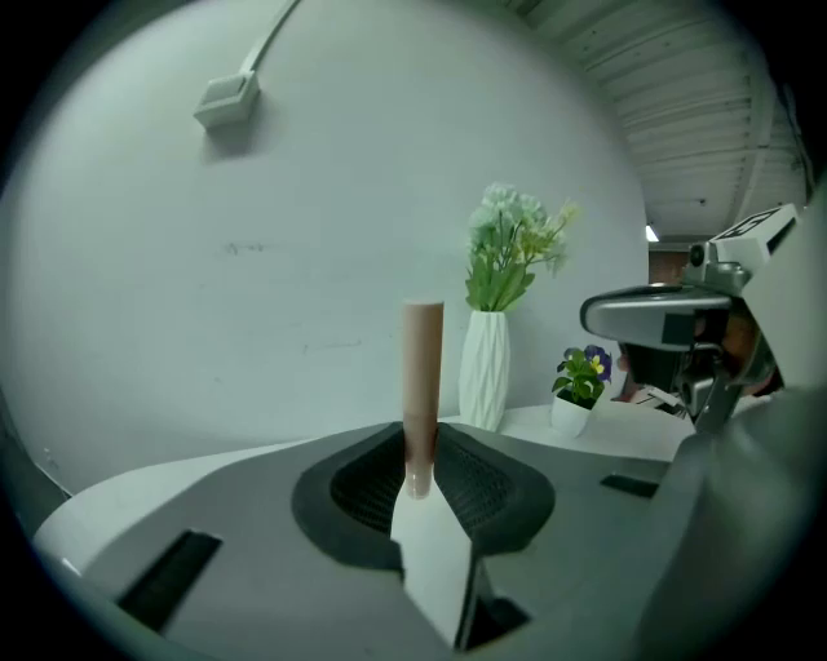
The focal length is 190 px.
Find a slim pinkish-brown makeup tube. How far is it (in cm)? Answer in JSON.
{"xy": [423, 386], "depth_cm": 8.7}
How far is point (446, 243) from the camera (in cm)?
31.0
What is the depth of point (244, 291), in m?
0.224
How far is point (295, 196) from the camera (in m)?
0.221
